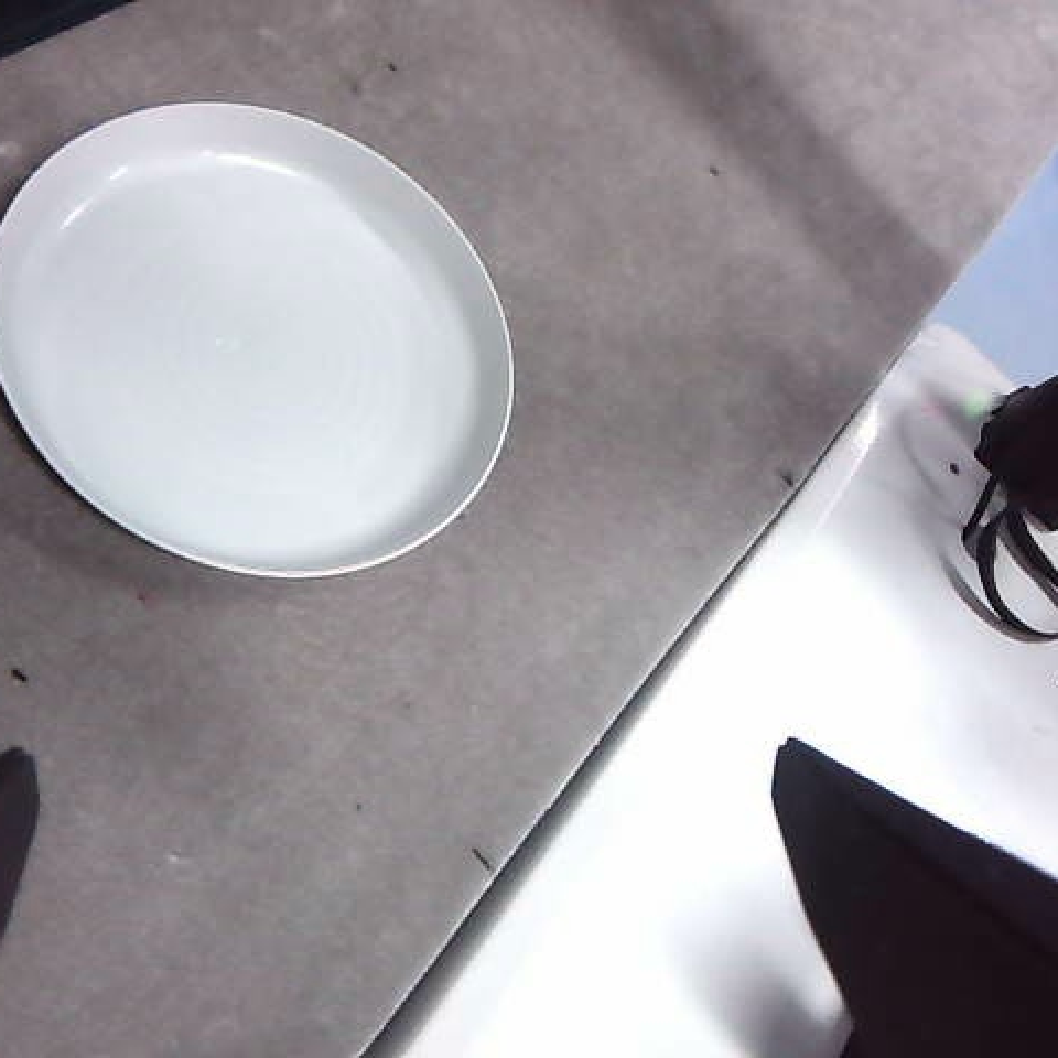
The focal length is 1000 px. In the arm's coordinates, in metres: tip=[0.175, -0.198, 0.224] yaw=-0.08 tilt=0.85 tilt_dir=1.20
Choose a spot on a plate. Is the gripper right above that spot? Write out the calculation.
Plate: pixel (247, 331)
Spot straight below the gripper: (207, 914)
Error right in the image ≈ -0.003 m
Error up in the image ≈ 0.198 m
Image right, in the arm's axes = (cos(yaw), sin(yaw)) = (cos(-0.08), sin(-0.08)) = (0.997, -0.080)
Image up, in the arm's axes = (-sin(yaw), cos(yaw)) = (0.080, 0.997)
Move = error right × image right + error up × image up = -0.003 × (0.997, -0.080) + 0.198 × (0.080, 0.997) = (0.013, 0.198) m
Target = tip + move = (0.175, -0.198) + (0.013, 0.198) = (0.188, 0.000) m
Distance to move = √(0.013² + 0.198²) = 0.198 m
Lined up (within 0.02 m)? 0.198 ≥ 0.02, so no
